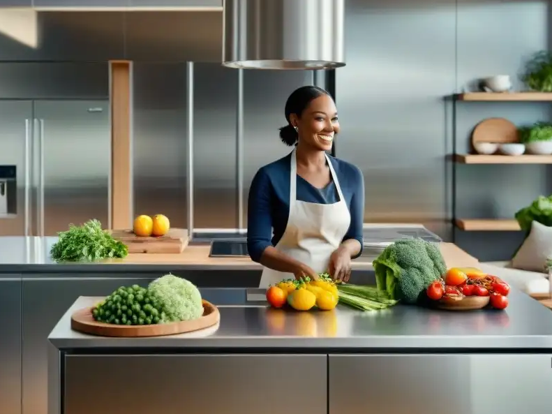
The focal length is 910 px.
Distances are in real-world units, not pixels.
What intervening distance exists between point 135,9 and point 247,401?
435 cm

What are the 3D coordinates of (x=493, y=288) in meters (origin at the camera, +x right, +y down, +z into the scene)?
(0.71, 0.27, 2.97)

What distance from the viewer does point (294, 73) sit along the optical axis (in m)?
6.56

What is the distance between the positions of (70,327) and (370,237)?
232 centimetres

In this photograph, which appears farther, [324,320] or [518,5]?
[518,5]

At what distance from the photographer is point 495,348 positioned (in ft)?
8.48

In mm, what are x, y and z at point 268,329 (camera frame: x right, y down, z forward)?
(-22, 356, 2656)

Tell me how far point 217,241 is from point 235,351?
2.11 m

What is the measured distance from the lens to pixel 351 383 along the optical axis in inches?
102

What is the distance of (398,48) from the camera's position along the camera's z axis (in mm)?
6721

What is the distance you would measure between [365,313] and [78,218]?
400 centimetres

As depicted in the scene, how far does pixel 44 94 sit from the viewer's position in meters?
6.42

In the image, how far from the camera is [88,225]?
4.32 meters

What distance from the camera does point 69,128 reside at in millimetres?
6419

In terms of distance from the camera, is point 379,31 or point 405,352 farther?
point 379,31

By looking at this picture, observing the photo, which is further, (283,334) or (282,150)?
(282,150)

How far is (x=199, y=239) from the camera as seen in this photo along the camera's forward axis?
492 cm

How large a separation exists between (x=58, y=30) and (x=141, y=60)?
62 centimetres

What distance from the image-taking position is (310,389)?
2594 millimetres

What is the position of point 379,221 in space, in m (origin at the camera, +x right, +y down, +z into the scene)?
(0.78, 0.11, 6.84)

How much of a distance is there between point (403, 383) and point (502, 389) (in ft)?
0.92
